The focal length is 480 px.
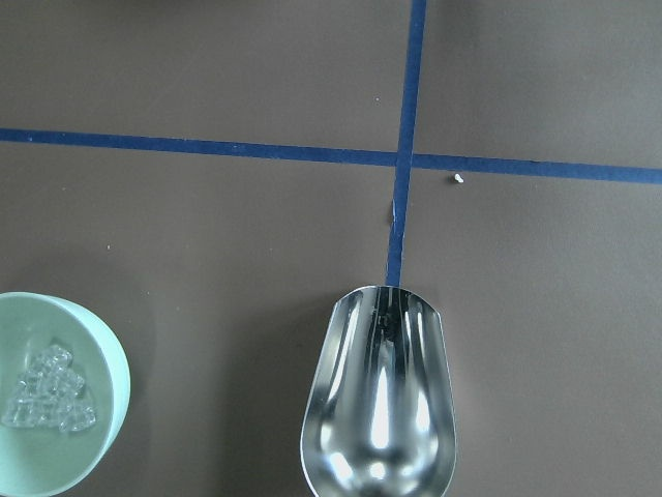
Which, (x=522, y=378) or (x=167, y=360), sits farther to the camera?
(x=167, y=360)

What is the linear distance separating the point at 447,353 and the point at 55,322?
0.940 ft

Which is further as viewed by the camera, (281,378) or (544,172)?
(281,378)

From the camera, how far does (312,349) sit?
0.34m

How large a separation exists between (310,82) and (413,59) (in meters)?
0.07

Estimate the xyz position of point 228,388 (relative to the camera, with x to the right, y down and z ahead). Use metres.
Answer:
(-0.077, 0.104, 0.352)

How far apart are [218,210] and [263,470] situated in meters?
0.19

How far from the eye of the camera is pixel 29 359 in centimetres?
35.9

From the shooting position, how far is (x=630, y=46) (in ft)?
1.04

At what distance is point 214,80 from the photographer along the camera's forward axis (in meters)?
0.35

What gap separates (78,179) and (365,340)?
0.816 ft

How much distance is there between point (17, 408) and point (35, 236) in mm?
129

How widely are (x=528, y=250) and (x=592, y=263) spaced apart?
0.04m

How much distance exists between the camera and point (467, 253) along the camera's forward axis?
0.33 meters

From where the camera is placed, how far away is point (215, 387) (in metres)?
0.35

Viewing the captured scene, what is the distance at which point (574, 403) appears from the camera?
32.2cm

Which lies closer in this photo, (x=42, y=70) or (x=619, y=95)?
(x=619, y=95)

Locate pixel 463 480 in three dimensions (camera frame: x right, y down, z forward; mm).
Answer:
(92, 163, 333)

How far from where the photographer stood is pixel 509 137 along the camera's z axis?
327 mm

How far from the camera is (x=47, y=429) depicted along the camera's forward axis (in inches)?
13.95

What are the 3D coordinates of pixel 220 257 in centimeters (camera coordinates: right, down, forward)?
(-8.2, 0.8, 35.2)
